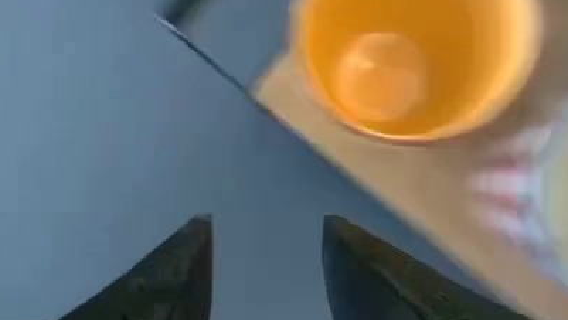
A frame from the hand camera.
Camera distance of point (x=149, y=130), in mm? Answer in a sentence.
The depth of point (x=149, y=130) is 338 mm.
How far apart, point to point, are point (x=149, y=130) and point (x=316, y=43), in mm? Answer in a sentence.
Taking depth into account, point (x=149, y=130) and point (x=316, y=43) are 194 mm apart.
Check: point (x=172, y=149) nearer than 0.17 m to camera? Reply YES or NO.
NO
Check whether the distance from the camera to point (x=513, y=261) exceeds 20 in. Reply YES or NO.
NO
